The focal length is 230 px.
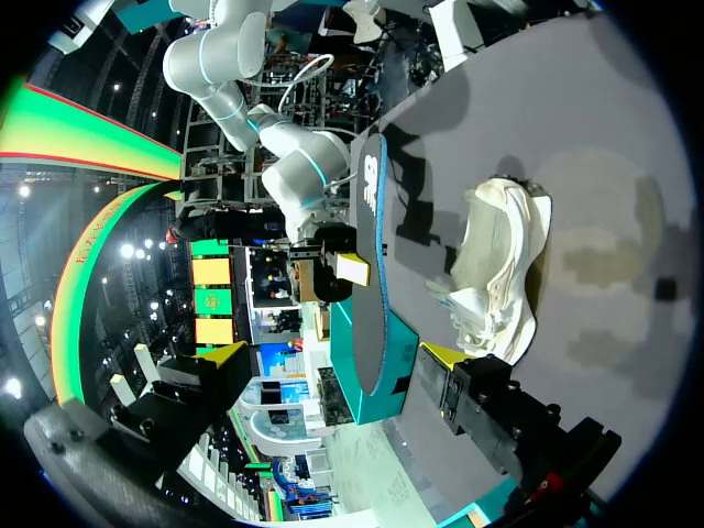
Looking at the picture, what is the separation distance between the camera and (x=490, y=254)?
0.280 metres

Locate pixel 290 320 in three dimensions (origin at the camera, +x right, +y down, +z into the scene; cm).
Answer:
(-157.6, 171.8, 670.0)

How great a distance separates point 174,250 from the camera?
18.532ft

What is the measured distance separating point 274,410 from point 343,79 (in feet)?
22.212

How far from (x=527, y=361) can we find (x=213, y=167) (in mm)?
2583

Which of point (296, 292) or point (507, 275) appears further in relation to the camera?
point (296, 292)

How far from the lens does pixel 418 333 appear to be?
534 millimetres

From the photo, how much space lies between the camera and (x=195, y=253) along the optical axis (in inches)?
233.46

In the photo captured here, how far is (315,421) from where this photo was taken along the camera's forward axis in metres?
4.214

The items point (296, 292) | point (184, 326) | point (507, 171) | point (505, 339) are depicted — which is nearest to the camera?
point (505, 339)

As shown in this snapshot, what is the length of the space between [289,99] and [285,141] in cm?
233.6

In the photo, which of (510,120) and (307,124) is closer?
(510,120)

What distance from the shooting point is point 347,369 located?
821mm

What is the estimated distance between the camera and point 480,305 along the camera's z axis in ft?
0.682

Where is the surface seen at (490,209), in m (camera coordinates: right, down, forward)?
(0.191, -0.070, 0.255)

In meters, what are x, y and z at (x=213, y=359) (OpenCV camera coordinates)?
(-0.050, 0.037, 0.074)

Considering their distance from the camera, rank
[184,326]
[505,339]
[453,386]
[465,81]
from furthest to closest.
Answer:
[184,326] → [465,81] → [505,339] → [453,386]

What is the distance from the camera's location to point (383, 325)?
0.189m

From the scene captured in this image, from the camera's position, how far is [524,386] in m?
0.230

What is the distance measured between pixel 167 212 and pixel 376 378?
23.923 feet

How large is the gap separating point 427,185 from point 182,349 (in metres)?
8.000

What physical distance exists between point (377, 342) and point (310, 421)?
5290 mm

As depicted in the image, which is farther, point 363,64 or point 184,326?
point 184,326
